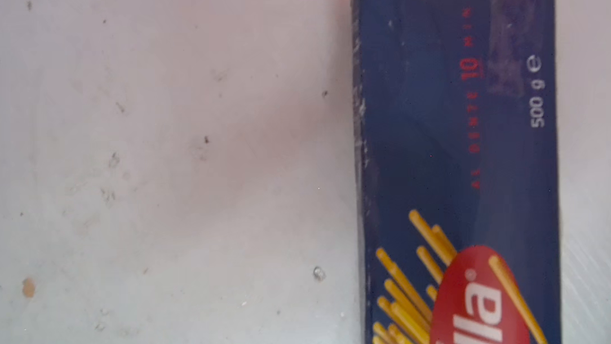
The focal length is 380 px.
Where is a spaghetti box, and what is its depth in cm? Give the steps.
Position in the image: (452, 23)
Edge pixels: (362, 229), (558, 225)
Apparent size = √((558 − 362)² + (229 − 225)²) = 196 px
Actual size ≈ 6.6 cm
Depth = focal length × actual size / apparent size = 380 × 6.6 / 196 = 12.8 cm
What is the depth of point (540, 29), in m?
0.130
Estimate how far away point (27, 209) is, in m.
0.165
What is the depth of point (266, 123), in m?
0.165
